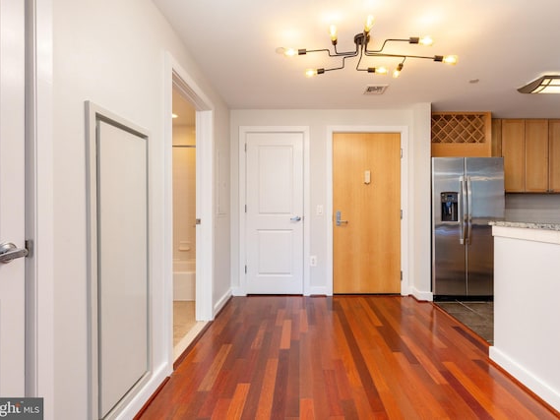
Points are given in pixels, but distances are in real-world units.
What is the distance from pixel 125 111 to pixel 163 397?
1.63m

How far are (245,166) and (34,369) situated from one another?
10.2 feet

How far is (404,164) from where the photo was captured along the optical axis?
3847 mm

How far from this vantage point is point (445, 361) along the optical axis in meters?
2.16

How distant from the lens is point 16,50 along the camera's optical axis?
1.00m

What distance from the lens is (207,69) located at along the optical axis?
281cm

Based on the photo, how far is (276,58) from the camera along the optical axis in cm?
258

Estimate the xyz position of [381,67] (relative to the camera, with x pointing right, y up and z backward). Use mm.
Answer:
(855, 1199, -2536)

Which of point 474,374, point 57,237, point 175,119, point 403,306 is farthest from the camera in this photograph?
point 175,119

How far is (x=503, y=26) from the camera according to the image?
6.77 ft

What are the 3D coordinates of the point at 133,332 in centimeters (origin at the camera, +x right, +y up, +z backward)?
(-78, -66, -165)

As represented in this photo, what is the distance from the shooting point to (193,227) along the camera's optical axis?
4.46 meters

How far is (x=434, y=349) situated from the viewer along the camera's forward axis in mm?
2343

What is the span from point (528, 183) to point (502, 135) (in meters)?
0.76

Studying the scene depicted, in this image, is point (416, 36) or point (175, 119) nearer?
point (416, 36)

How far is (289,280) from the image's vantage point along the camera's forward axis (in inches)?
154

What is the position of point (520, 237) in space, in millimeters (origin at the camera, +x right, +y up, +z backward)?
(1567, -180, -1934)

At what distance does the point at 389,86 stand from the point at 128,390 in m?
3.29

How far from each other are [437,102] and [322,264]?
240 cm

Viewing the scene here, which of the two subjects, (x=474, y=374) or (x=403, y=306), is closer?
(x=474, y=374)

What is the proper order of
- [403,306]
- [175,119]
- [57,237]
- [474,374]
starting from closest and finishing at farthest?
[57,237] < [474,374] < [403,306] < [175,119]

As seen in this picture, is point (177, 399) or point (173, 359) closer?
point (177, 399)

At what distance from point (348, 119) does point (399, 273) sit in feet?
6.83
